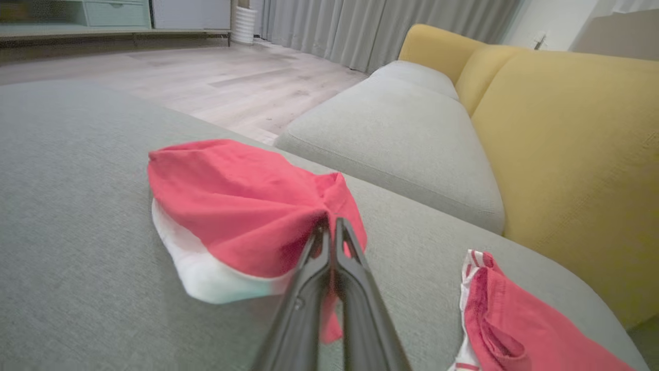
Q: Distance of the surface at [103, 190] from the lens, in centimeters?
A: 24.8 centimeters
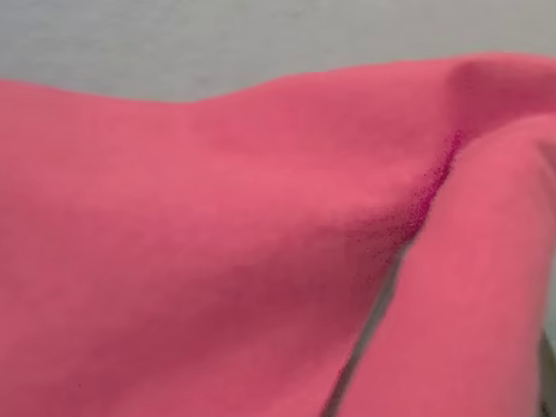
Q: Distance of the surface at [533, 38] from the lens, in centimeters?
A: 23.7 centimeters
